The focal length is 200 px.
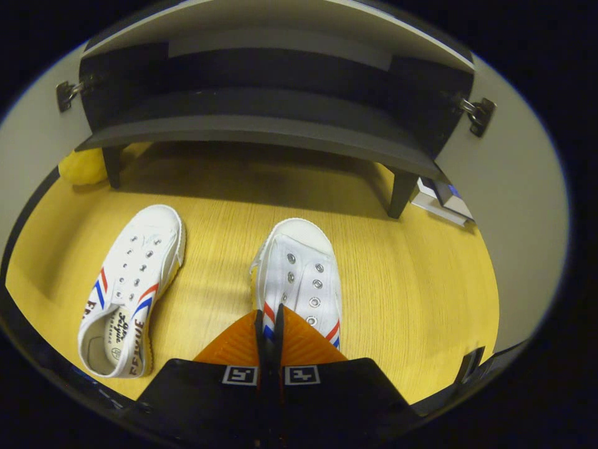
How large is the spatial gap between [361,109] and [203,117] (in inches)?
9.44

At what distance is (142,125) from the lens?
139 mm

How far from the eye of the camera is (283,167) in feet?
1.007

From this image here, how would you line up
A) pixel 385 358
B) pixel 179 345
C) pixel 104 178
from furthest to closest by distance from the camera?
pixel 104 178, pixel 385 358, pixel 179 345

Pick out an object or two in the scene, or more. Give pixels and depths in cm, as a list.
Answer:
- shoe cabinet [256, 125]: 15.7 cm
- tabletop [417, 300]: 21.2 cm

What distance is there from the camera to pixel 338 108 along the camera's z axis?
0.233m

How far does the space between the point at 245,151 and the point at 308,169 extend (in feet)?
0.378

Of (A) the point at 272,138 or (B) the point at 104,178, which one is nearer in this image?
(A) the point at 272,138

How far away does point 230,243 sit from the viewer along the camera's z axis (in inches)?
8.42

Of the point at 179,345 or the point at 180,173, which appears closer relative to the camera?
the point at 179,345

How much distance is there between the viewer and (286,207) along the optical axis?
0.259 metres

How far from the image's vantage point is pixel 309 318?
13.8cm

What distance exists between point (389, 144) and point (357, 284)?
18.0cm

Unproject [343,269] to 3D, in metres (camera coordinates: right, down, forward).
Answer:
(0.053, 0.058, 0.222)

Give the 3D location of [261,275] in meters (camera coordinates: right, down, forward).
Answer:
(-0.028, 0.045, 0.146)

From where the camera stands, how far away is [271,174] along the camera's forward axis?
0.955 feet

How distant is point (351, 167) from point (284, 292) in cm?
29.0

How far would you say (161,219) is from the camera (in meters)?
0.179
